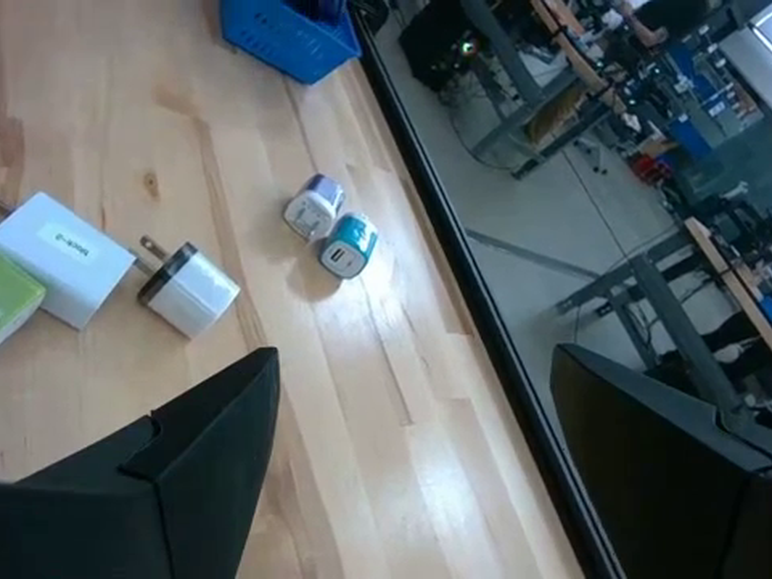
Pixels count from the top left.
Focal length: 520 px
**To tow the white plug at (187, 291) toward the nearer side edge of the picture, do you pull it right?**
No.

**If the photo were mistakenly rotated 180 degrees and then flipped top-to-bottom, which side of centre would the white plug be on, left or right?**
Right.

**If the true camera distance of the white charger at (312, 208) were mistakenly recorded as the distance of the white plug, would the recorded value for the white plug be too high or too low?**
Too high.

**If the gripper traveled in a straight line from the camera to each object, which trip would be longer, the white plug or the white charger?**
The white charger.

